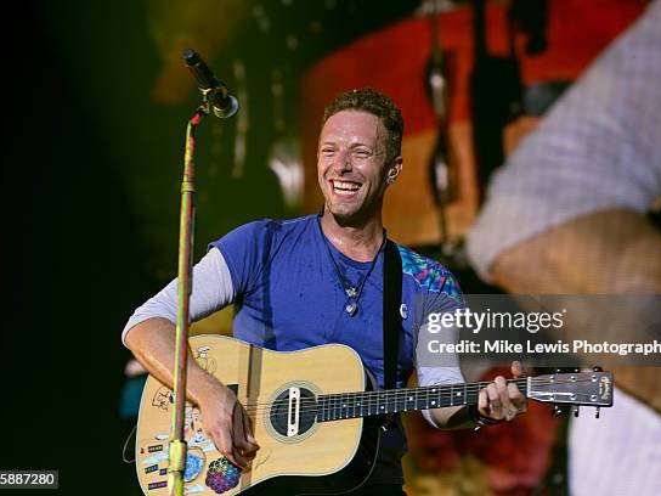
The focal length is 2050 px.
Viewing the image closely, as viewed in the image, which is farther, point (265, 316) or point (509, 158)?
point (509, 158)

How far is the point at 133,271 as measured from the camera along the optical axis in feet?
32.6

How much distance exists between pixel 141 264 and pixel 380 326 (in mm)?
3242

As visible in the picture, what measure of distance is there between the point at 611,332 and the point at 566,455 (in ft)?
2.07

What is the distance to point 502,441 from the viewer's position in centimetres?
916

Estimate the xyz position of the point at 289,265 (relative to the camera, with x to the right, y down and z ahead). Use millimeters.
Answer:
(-141, 61, 7115)

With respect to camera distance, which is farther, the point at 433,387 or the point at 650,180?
the point at 650,180

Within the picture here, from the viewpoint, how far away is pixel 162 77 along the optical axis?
10202mm

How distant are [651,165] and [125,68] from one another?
2.77 metres

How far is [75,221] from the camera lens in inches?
400

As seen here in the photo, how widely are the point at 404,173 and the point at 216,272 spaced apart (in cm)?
280

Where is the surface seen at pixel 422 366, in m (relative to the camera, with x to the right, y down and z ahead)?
(0.32, 0.41, 7.06)

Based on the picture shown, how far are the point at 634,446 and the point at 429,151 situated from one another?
174 cm

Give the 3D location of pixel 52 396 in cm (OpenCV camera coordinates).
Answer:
(-134, 72, 992)

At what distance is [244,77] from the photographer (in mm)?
10074

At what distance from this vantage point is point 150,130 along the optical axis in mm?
10132

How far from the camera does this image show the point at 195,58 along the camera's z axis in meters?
5.52

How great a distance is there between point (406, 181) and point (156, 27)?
163 cm

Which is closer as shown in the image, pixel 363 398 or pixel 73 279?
pixel 363 398

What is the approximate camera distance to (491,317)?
888cm

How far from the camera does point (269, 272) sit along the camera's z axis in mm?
7076
